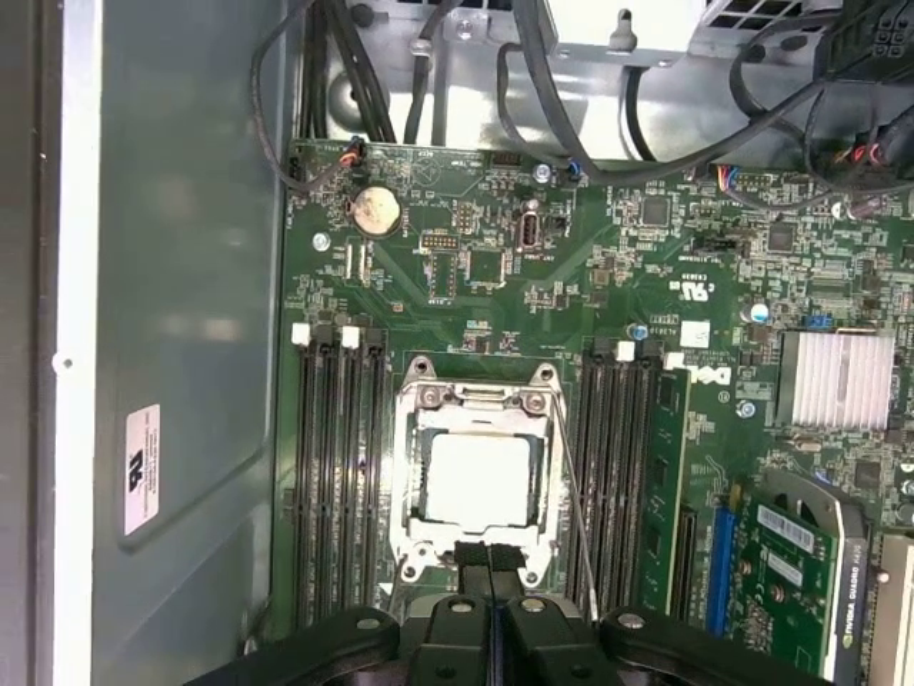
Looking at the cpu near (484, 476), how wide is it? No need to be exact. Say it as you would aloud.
Forty-six millimetres.
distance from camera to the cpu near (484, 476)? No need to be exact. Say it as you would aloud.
Two hundred fifty millimetres.
